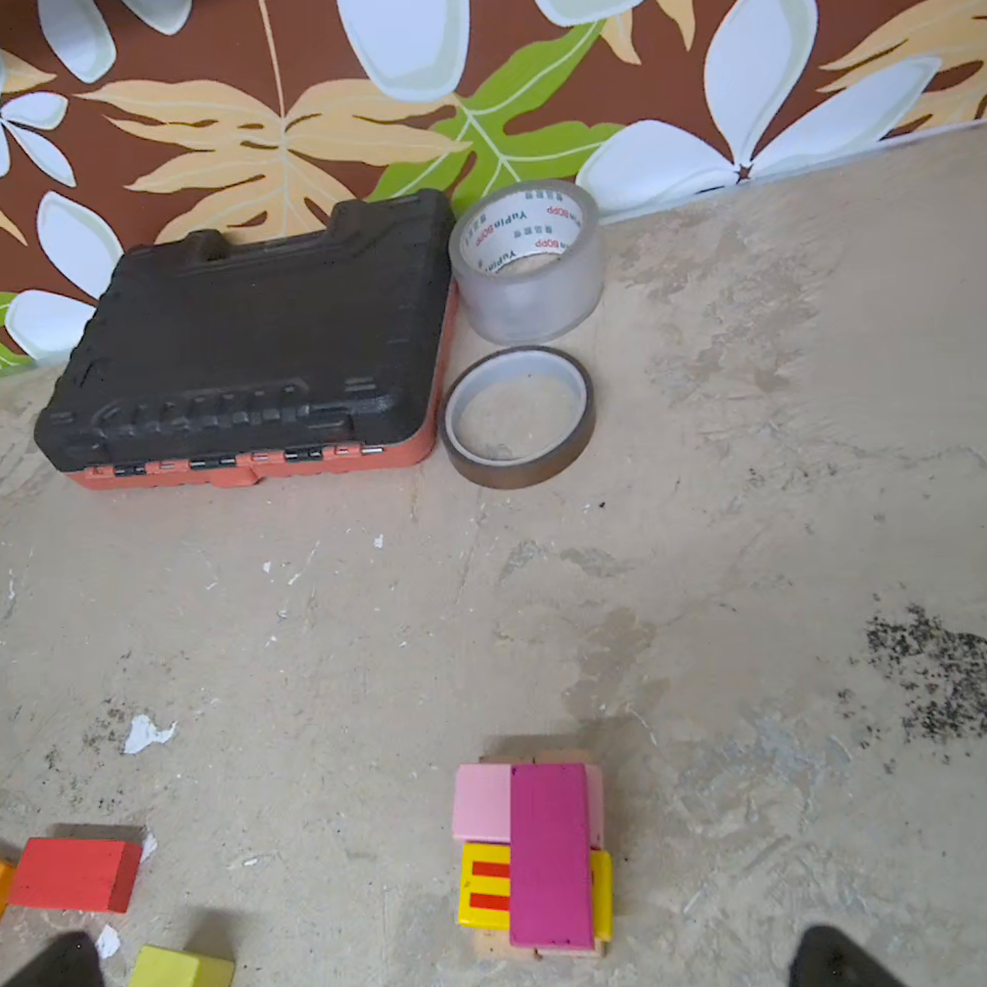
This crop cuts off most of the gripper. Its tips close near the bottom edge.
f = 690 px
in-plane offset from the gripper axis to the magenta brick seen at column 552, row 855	right 4.3 cm, down 11.2 cm
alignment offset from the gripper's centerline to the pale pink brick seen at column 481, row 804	right 1.9 cm, down 11.8 cm
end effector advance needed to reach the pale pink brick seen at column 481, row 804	15.3 cm
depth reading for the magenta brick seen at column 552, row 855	25.3 cm
